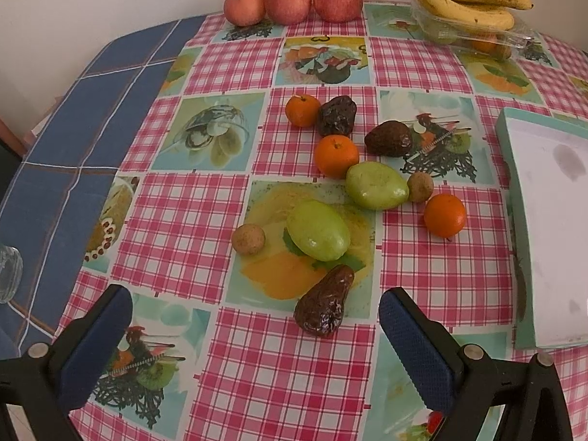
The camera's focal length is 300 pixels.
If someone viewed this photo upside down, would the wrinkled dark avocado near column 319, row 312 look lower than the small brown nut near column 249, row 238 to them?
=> no
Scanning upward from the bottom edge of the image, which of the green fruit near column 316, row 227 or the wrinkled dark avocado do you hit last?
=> the green fruit
